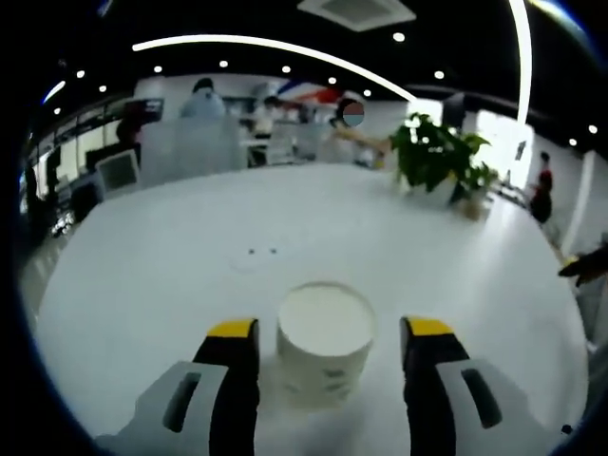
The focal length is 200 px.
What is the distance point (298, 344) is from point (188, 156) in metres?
0.833

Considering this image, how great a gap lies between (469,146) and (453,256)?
1.202 feet

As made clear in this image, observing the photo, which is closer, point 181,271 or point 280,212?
point 181,271

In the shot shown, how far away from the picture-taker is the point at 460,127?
1.347 meters

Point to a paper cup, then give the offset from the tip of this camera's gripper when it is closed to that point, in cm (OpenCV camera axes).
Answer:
(325, 340), offset (0.3, 0.0, -3.8)

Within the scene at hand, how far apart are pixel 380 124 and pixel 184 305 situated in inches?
242.88

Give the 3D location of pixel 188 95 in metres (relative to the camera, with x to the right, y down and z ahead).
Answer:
(-2.878, -2.914, 2.758)

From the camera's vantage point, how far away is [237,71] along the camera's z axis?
10.262 ft

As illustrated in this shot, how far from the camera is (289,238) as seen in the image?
32.5cm

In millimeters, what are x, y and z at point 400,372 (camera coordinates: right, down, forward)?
(66, 122, 138)

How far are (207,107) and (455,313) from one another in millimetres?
2277

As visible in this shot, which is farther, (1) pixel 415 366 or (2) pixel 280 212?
(2) pixel 280 212

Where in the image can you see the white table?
(190, 275)

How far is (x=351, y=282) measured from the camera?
0.245 metres

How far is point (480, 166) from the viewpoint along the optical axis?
0.468 m

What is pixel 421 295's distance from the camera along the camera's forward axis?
0.229m

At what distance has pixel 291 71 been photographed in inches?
148.25

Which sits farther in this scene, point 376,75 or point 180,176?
point 376,75

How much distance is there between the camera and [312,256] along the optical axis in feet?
0.942
